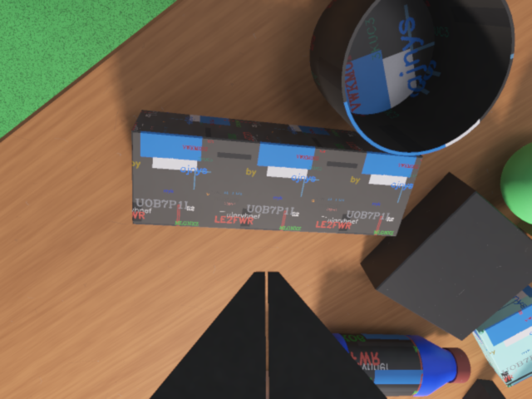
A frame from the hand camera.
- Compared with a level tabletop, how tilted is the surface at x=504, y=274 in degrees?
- 0°.
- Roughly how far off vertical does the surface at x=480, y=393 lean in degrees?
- 0°.
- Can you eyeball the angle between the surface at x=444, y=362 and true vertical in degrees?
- 32°.
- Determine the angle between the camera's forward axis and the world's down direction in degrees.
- 29°.
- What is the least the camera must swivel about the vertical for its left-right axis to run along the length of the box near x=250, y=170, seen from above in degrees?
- 8°.
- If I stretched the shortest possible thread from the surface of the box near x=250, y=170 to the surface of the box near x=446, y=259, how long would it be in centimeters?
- 2.9 cm.
